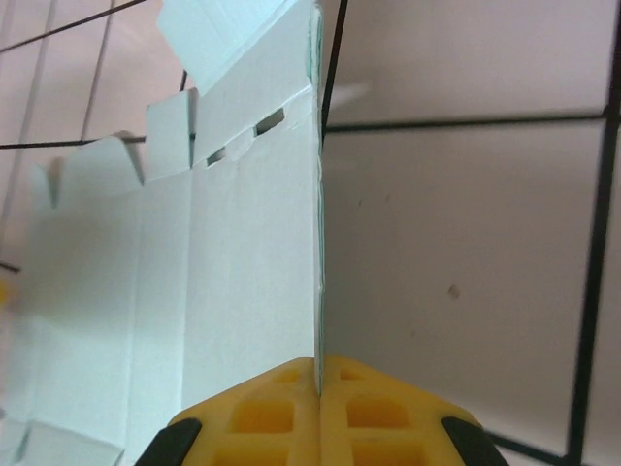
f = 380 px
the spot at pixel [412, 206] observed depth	0.139 m
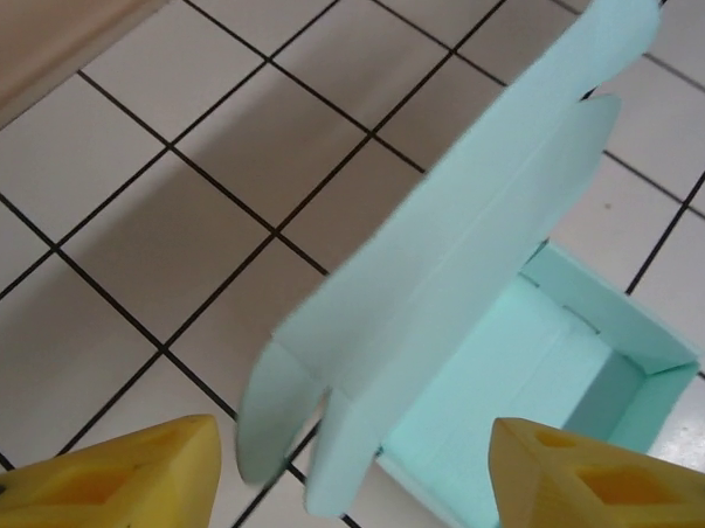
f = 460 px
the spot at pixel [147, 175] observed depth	0.312 m
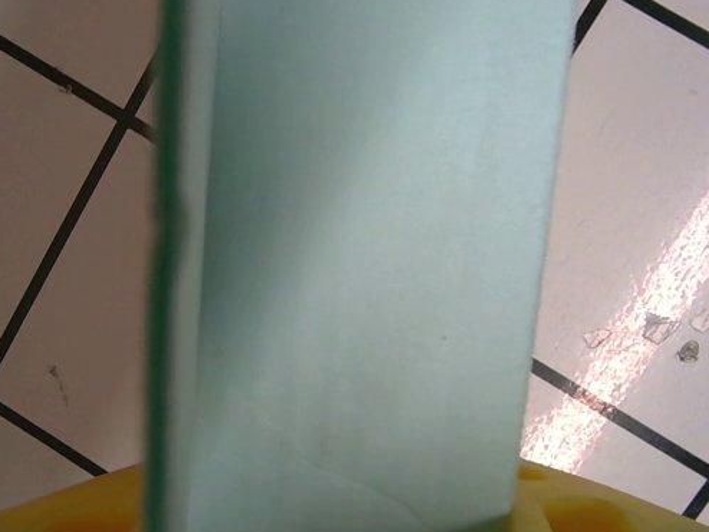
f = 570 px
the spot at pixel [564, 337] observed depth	0.165 m
